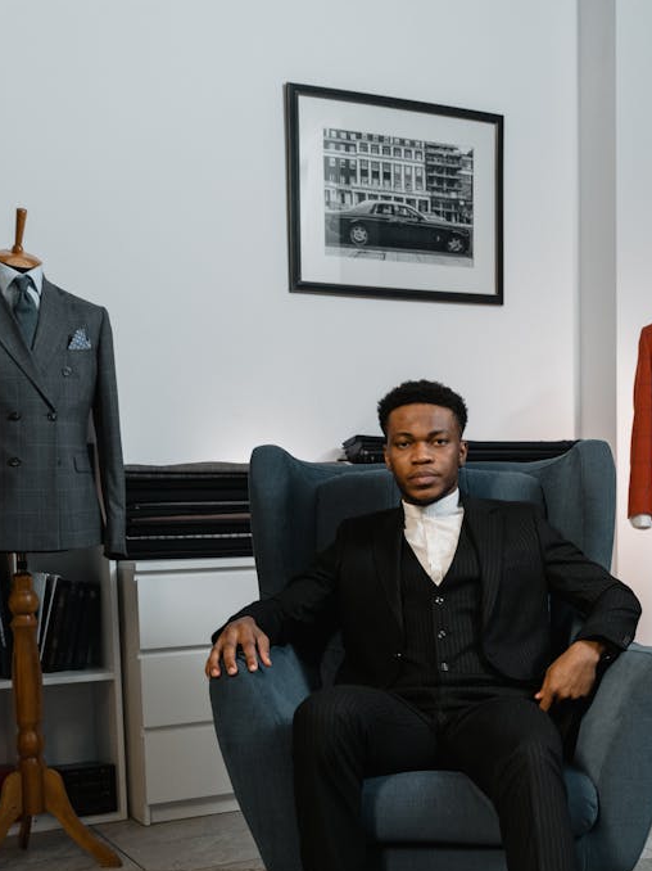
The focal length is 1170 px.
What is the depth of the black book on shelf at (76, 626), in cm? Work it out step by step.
Edge pixels: (74, 583), (73, 671)
Real span ≈ 24.4 cm
Apparent span = √((74 − 73)² + (671 − 583)²) = 88 px
Distance = focal length × real span / apparent span = 1170 × 24.4 / 88 = 324.4 cm
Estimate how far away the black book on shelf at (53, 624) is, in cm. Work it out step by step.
Edge pixels: (53, 576), (47, 673)
Real span ≈ 26.6 cm
Apparent span = √((53 − 47)² + (673 − 576)²) = 97 px
Distance = focal length × real span / apparent span = 1170 × 26.6 / 97 = 320.8 cm
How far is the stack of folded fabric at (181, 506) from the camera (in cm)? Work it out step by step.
Edge pixels: (126, 511), (250, 511)
Real span ≈ 34.3 cm
Apparent span = 250 − 126 = 124 px
Distance = focal length × real span / apparent span = 1170 × 34.3 / 124 = 323.6 cm
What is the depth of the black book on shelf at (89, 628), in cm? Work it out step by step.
Edge pixels: (87, 584), (87, 670)
Real span ≈ 24.2 cm
Apparent span = 670 − 584 = 86 px
Distance = focal length × real span / apparent span = 1170 × 24.2 / 86 = 329.2 cm
